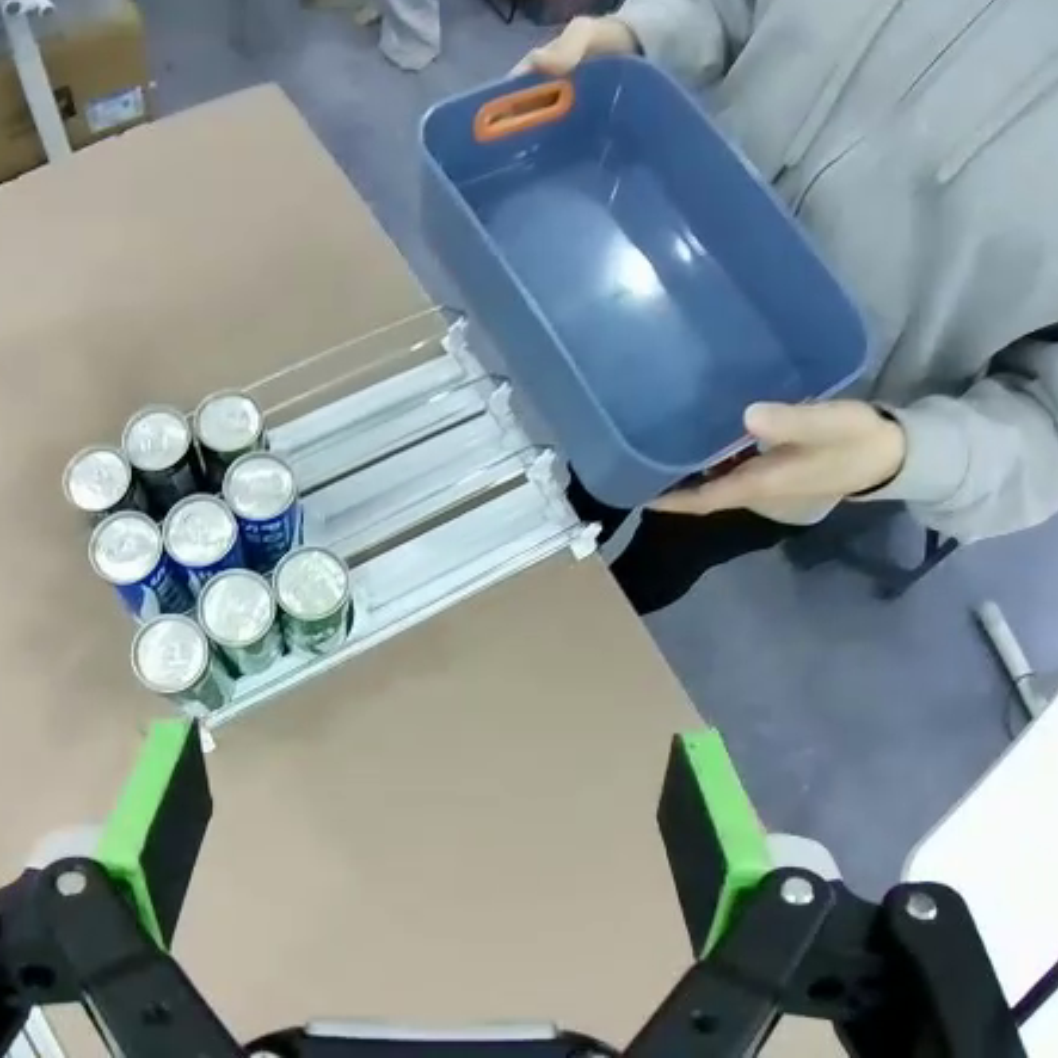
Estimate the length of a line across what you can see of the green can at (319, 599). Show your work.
Real size: about 4.9 cm
Endpoints: (277, 604), (351, 596)
Apparent size = sqrt((351 - 277)^2 + (604 - 596)^2) = 74 px
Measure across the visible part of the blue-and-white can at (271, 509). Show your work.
Real size: about 4.6 cm
Endpoints: (237, 520), (300, 500)
Apparent size = sqrt((300 - 237)^2 + (520 - 500)^2) = 66 px
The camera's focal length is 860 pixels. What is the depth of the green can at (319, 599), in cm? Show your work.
Distance = focal length * real size / apparent size = 860 * 4.9 / 74 = 56.9 cm
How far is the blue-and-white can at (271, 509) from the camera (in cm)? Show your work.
Distance = focal length * real size / apparent size = 860 * 4.6 / 66 = 59.9 cm
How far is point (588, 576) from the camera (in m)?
0.733
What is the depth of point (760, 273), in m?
0.548
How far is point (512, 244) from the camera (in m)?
0.595
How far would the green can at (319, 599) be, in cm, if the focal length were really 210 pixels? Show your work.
Distance = focal length * real size / apparent size = 210 * 4.9 / 74 = 13.9 cm
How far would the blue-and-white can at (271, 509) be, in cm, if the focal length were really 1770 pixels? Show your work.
Distance = focal length * real size / apparent size = 1770 * 4.6 / 66 = 123.4 cm
